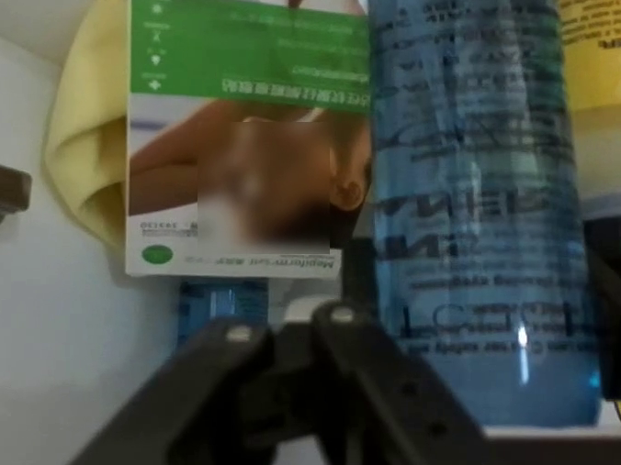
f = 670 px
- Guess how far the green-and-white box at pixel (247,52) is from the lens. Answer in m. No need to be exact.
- 0.22 m
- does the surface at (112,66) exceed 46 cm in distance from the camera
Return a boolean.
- false
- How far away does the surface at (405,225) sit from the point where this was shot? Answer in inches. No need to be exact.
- 5 in
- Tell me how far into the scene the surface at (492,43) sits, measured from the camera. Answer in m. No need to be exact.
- 0.14 m
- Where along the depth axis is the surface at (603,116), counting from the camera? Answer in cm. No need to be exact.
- 16 cm
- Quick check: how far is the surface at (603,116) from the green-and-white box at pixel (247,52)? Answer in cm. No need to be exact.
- 11 cm
